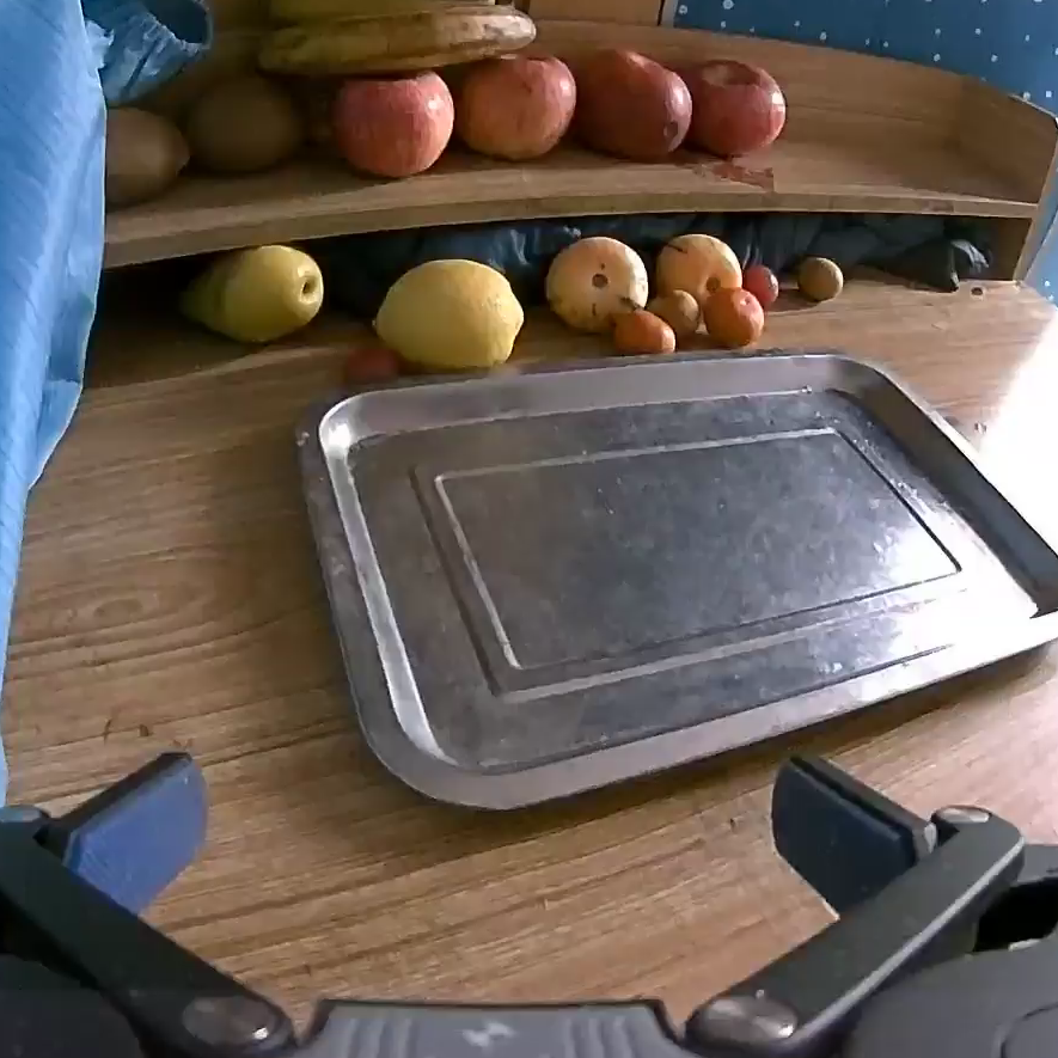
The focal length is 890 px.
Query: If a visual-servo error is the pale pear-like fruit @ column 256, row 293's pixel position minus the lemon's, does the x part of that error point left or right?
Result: left
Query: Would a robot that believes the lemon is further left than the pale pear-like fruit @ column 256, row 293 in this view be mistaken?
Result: yes
